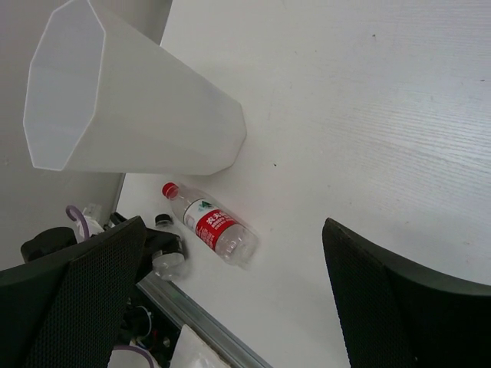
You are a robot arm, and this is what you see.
left or right the bottle seen at (232, 241): Left
the bottle seen at (232, 241) depth: 48.4 cm
